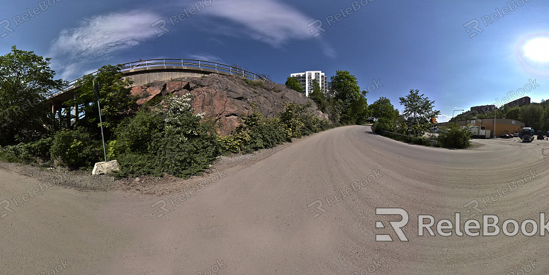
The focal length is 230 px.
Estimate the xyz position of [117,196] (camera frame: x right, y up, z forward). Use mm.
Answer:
(-3871, -1439, 5906)

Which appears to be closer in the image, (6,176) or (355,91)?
(6,176)

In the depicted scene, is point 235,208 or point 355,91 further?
point 355,91

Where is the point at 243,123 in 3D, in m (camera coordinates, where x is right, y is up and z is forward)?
(-1.64, 0.76, 12.51)

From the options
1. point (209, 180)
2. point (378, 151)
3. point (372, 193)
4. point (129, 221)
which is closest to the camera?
point (129, 221)

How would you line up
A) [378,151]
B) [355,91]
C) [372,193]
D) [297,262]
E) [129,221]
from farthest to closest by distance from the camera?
[355,91] → [378,151] → [372,193] → [129,221] → [297,262]

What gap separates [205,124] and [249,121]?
3420 mm

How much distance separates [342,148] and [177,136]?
29.7 ft

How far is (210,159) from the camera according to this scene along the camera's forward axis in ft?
28.7

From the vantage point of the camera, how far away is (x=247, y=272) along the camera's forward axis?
3.01 m

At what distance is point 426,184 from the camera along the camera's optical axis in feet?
21.2

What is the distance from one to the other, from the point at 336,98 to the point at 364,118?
8.60 m

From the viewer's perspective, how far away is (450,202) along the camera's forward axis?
5.18m

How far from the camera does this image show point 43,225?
4463 mm

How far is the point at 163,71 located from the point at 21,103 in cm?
755

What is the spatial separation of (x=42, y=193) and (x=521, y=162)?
1724cm

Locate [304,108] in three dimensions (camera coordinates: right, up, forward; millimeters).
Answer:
(2939, 2847, 22124)

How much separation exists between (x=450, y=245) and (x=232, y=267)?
317cm

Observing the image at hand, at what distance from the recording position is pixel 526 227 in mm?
4033

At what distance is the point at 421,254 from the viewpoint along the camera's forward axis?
10.7ft

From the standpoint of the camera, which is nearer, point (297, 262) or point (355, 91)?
point (297, 262)

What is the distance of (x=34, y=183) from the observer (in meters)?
7.17

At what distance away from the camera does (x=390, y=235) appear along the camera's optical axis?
3757 mm
